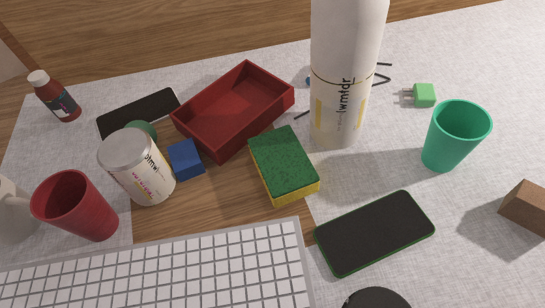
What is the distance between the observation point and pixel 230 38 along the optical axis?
2.649 feet

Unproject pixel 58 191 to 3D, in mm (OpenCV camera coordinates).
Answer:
(-291, 51, 439)

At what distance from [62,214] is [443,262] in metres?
0.52

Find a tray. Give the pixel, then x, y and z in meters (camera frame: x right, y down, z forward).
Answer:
(233,110), at (-0.073, -0.081, 0.600)

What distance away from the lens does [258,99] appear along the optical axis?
2.004ft

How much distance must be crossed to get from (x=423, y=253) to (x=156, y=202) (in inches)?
15.24

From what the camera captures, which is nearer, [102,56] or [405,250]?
[405,250]

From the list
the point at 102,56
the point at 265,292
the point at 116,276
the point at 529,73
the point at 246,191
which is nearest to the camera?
the point at 265,292

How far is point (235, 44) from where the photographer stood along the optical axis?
0.82m

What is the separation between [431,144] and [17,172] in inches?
26.78

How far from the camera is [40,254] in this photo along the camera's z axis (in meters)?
0.47

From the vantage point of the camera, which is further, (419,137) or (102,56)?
(102,56)

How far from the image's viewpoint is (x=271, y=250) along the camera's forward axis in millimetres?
433

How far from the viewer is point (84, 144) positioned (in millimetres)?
588

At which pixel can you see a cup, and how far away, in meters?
(65, 197), 0.450 meters

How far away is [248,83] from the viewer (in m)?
0.64

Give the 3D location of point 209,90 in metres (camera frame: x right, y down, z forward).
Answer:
(-0.115, -0.117, 0.590)

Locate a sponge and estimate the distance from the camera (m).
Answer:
(283,166), 0.479 m

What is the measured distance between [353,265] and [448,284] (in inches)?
4.59

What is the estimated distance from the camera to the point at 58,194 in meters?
0.44
